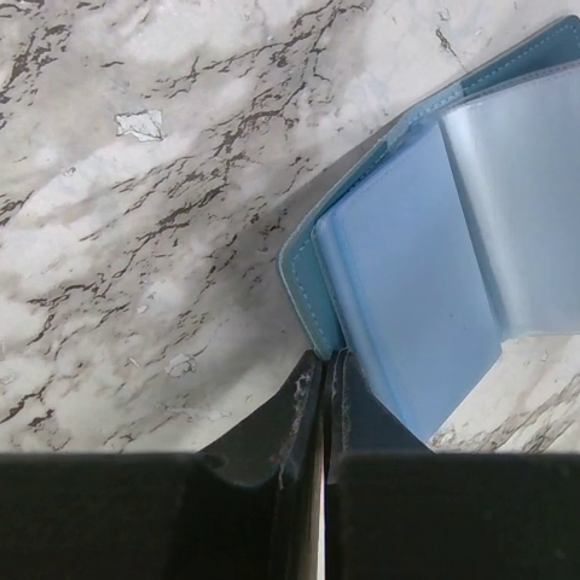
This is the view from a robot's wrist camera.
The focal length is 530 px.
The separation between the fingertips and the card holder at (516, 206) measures 0.079 metres.
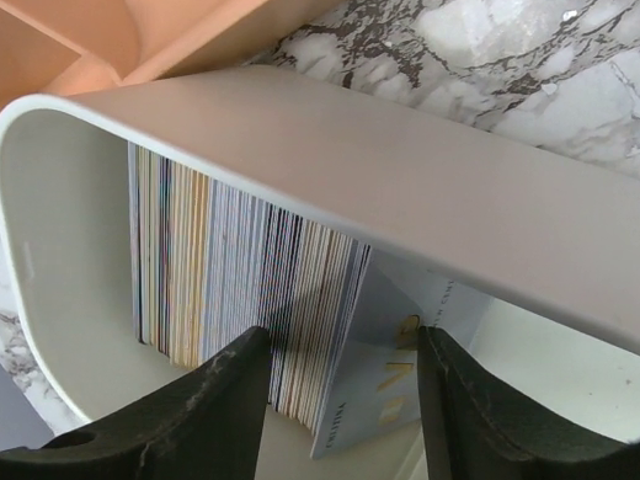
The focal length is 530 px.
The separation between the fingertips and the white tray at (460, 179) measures 0.059 metres.
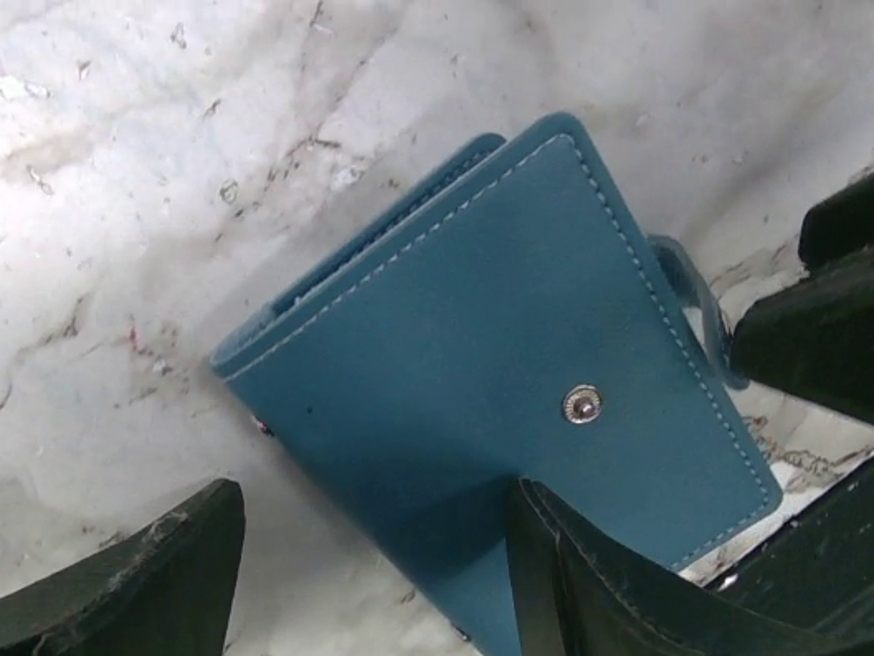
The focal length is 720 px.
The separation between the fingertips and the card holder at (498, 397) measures 0.033 metres.
